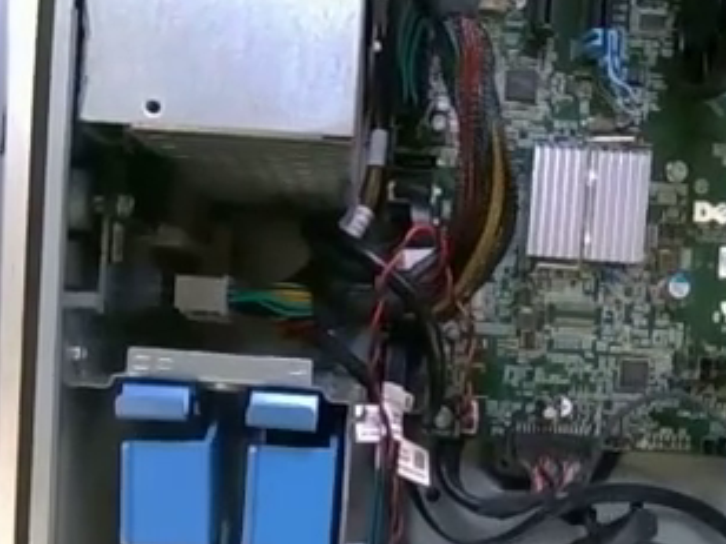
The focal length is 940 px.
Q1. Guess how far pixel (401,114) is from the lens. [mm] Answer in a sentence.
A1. By my estimate, pixel (401,114) is 358 millimeters from the camera.

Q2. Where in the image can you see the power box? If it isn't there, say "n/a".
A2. (222,22)

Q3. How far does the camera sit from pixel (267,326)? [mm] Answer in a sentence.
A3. Pixel (267,326) lies at roughly 294 millimeters from the camera.

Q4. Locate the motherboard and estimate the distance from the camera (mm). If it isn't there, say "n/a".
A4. (694,210), 360 millimeters

